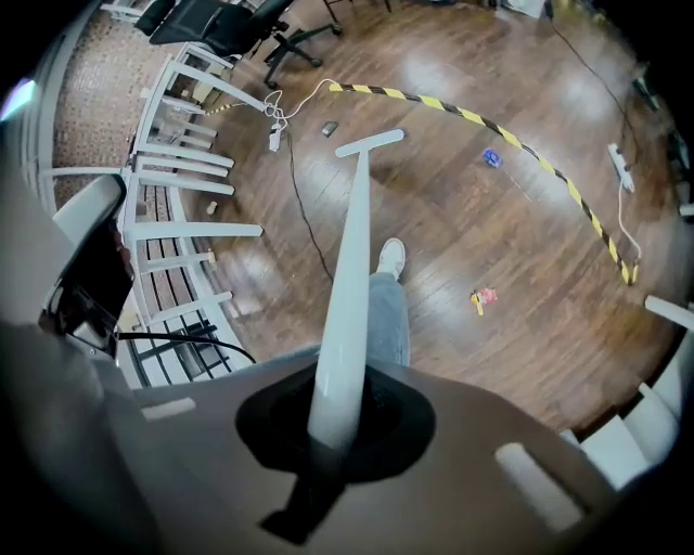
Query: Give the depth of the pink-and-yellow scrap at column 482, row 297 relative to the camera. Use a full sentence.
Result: The pink-and-yellow scrap at column 482, row 297 has a depth from the camera of 20.6 inches.
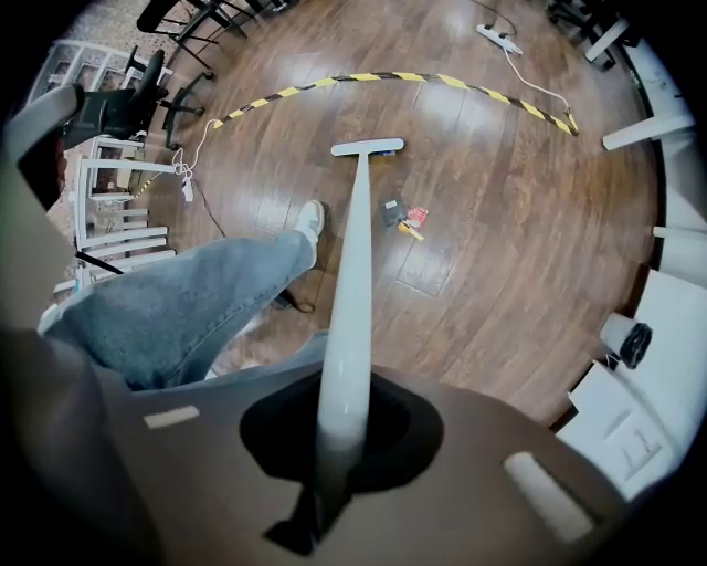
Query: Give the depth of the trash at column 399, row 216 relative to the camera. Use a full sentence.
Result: The trash at column 399, row 216 has a depth from the camera of 21.5 inches.
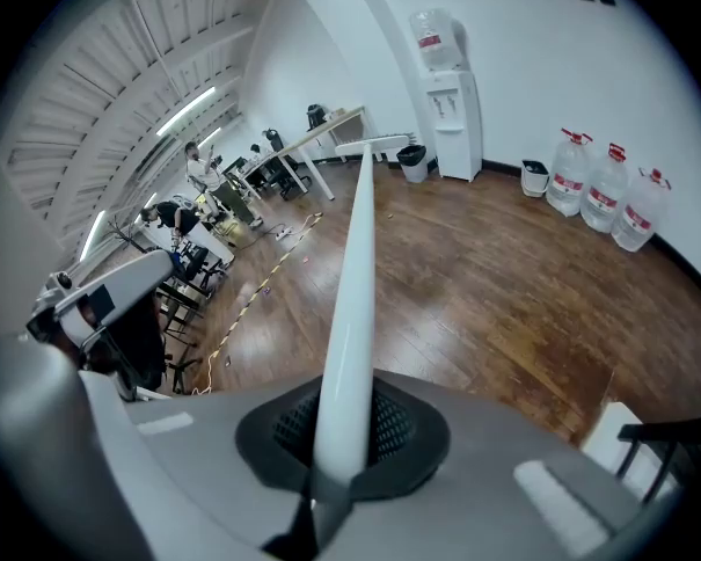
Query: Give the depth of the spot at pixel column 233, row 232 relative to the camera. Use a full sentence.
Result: The spot at pixel column 233, row 232 has a depth from the camera of 140.8 inches.
